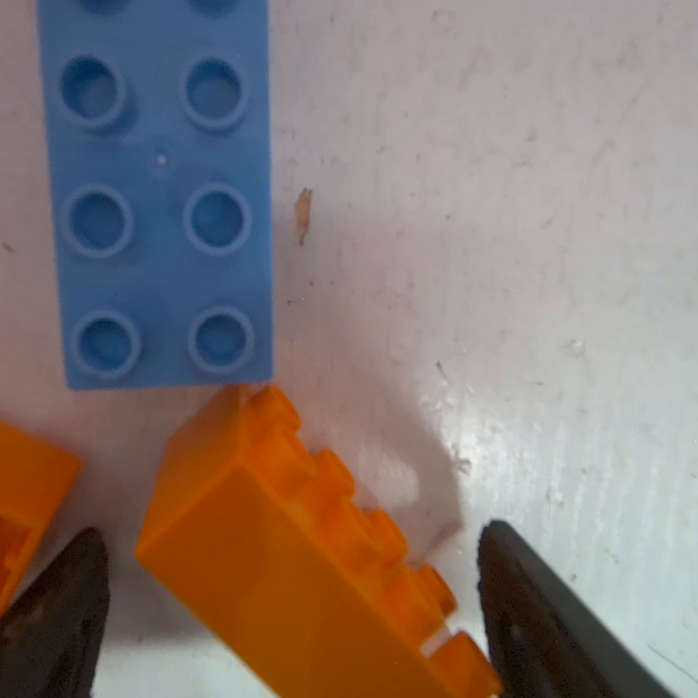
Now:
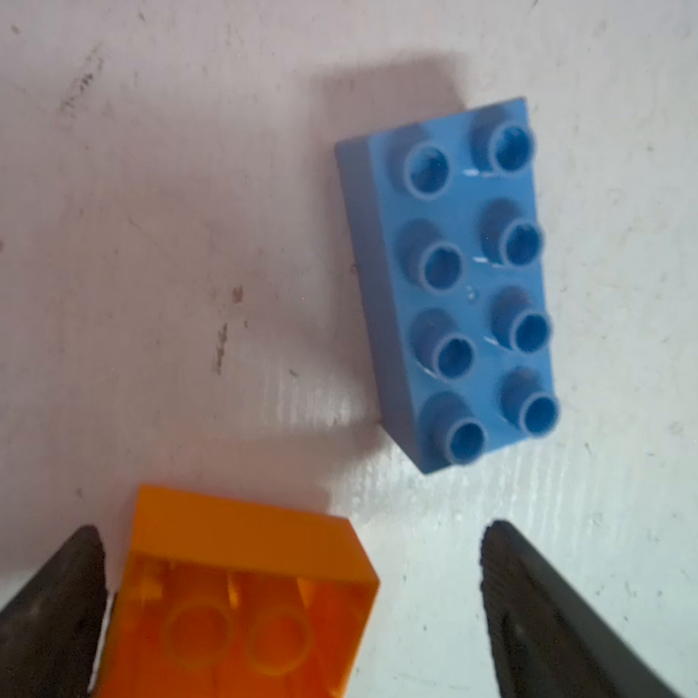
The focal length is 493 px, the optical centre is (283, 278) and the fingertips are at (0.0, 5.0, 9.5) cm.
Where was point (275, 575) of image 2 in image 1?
out of view
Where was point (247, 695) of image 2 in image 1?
out of view
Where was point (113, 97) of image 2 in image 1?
out of view
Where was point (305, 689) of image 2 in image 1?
out of view
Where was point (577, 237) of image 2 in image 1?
[393, 77]
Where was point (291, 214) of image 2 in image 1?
out of view
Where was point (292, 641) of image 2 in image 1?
out of view
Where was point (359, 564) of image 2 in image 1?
[35, 501]
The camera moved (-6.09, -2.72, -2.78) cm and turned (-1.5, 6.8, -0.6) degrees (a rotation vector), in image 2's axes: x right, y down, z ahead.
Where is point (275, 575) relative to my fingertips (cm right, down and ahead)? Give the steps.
In image 1: out of view, so can't triangulate
Estimated depth: about 9.2 cm
Right of the camera: about -0.2 cm
Down from the camera: about 5.2 cm
Offset = (right, down, depth) - fingertips = (-0.2, 5.2, 9.2) - (0.0, 5.0, 9.5) = (-0.2, 0.2, -0.3) cm
Between the fingers? yes
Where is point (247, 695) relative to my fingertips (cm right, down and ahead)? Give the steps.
In image 1: out of view, so can't triangulate
Estimated depth: about 9.2 cm
Right of the camera: about -0.7 cm
Down from the camera: about 7.4 cm
Offset = (right, down, depth) - fingertips = (-0.7, 7.4, 9.2) - (0.0, 5.0, 9.5) = (-0.7, 2.4, -0.3) cm
Between the fingers? no
